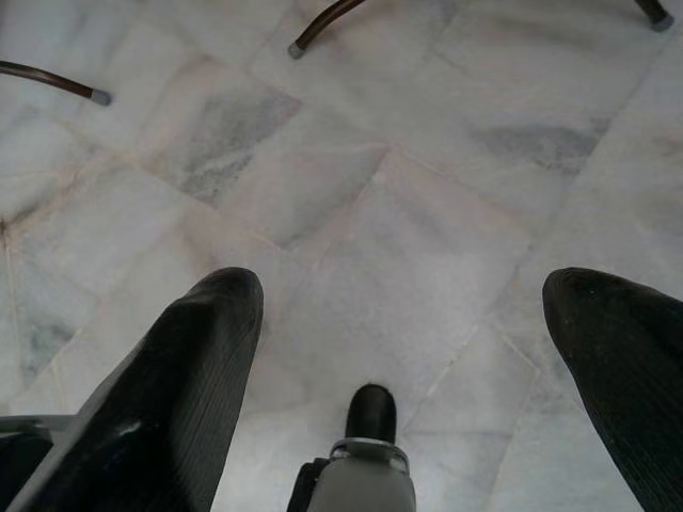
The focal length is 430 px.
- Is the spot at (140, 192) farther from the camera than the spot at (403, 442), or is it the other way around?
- The spot at (140, 192)
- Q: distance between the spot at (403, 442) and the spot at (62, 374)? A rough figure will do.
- 0.57 m
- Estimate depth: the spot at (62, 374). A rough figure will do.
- 0.71 m
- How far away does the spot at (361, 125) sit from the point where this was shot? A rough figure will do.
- 0.76 m
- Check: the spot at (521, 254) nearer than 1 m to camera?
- Yes
